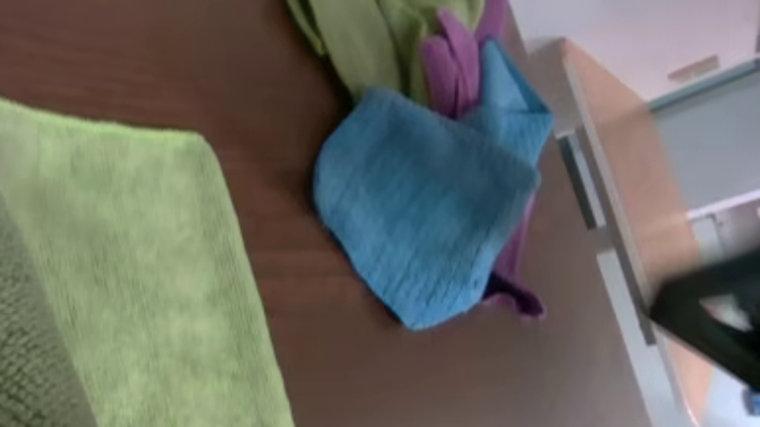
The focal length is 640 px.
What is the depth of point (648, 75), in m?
1.904
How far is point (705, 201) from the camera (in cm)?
296.4
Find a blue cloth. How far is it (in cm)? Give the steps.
Pixel: (424, 178)
Edge pixels: (377, 89), (497, 250)
Apparent span = sqrt((497 - 377)^2 + (250 - 89)^2) = 201 px
Physical span ≈ 13.7 cm
Depth = focal length * physical span / apparent span = 640 * 13.7 / 201 = 43.6 cm
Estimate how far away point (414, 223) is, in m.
0.424
